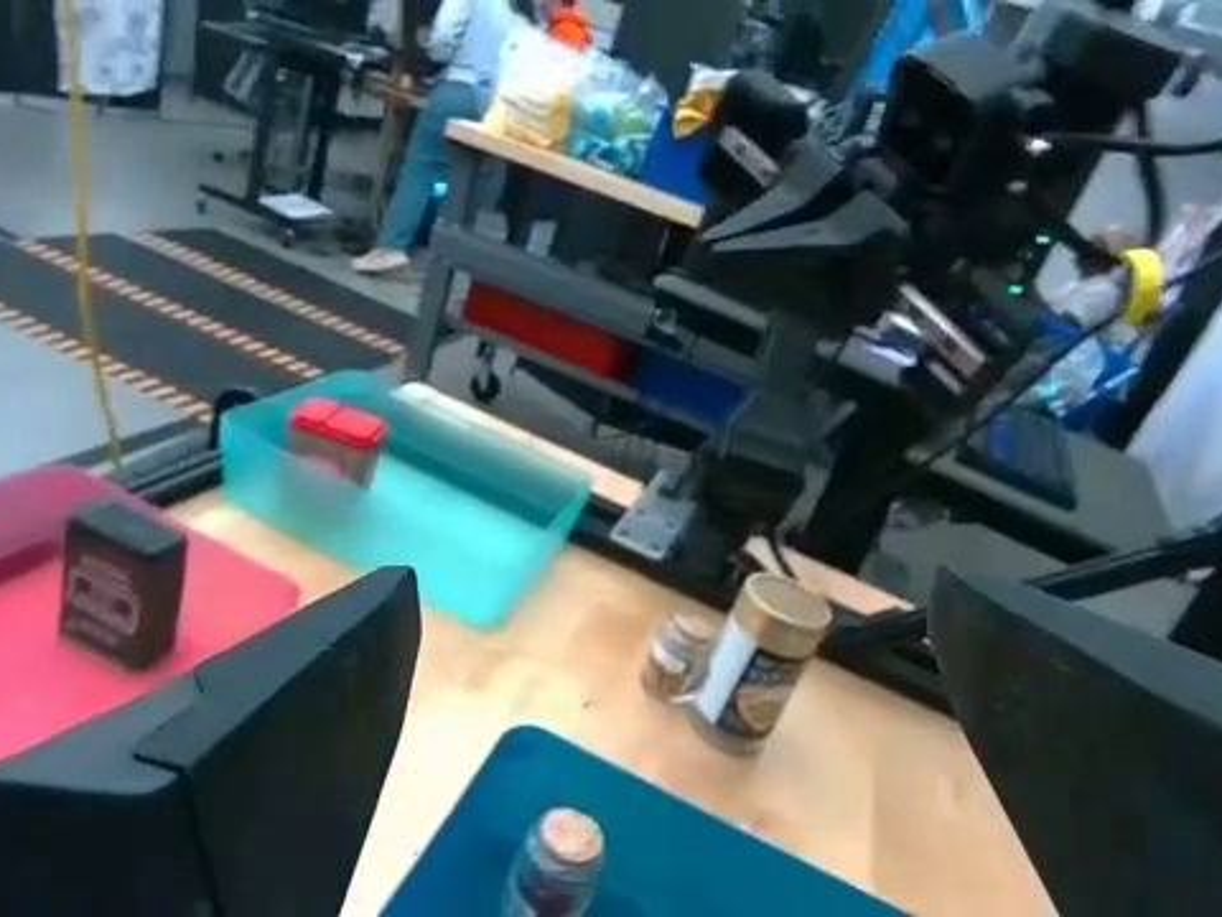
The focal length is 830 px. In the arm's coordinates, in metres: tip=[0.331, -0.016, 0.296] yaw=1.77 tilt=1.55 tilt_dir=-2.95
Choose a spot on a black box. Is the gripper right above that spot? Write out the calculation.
Black box: pixel (126, 548)
Spot straight below the gripper: below the image
Offset right in the image ≈ -0.190 m
Offset up in the image ≈ 0.286 m
Image right, in the arm's axes = (cos(yaw), sin(yaw)) = (cos(1.77), sin(1.77)) = (-0.198, 0.980)
Image up, in the arm's axes = (-sin(yaw), cos(yaw)) = (-0.980, -0.198)
Move = offset right × image right + offset up × image up = -0.190 × (-0.198, 0.980) + 0.286 × (-0.980, -0.198) = (-0.243, -0.243) m
New position = tip + move = (0.331, -0.016) + (-0.243, -0.243) = (0.088, -0.259) m
Distance to move = √((-0.243)² + (-0.243)²) = 0.344 m
Lined up (within 0.02 m)? 0.344 ≥ 0.02, so no
